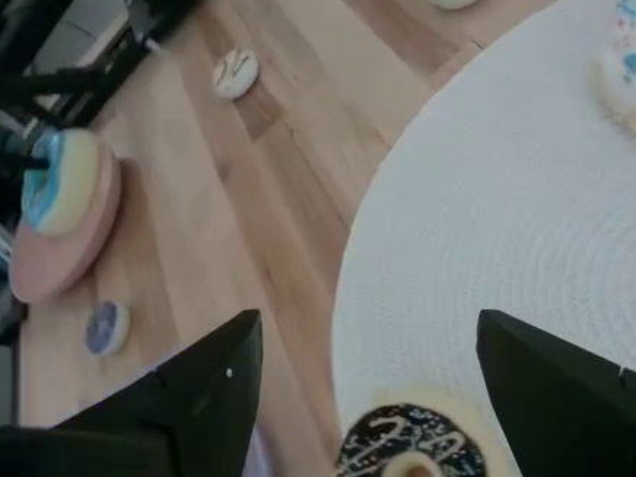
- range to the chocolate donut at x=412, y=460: 8.1in
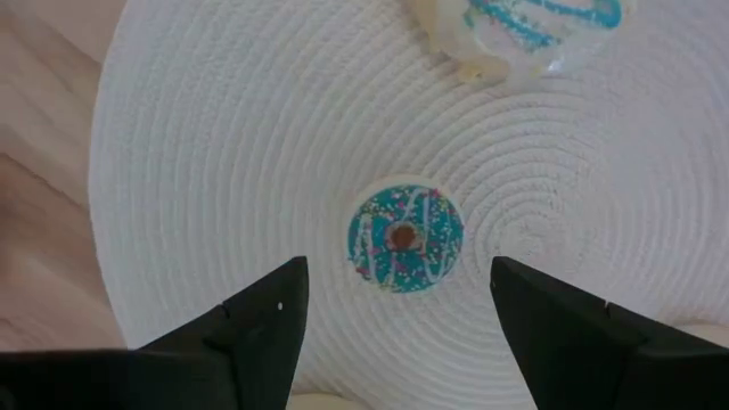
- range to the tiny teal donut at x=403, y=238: 6.4in
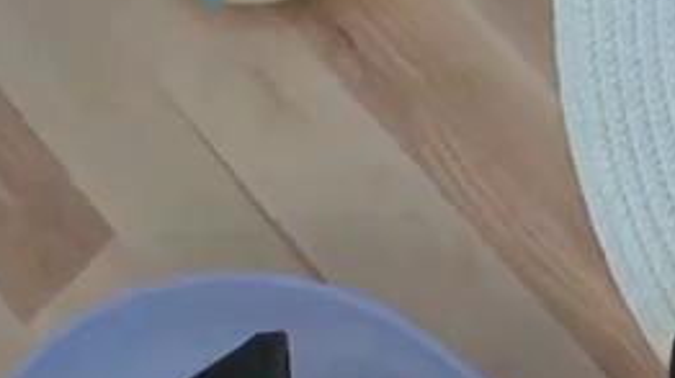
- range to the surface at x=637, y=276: 8.8in
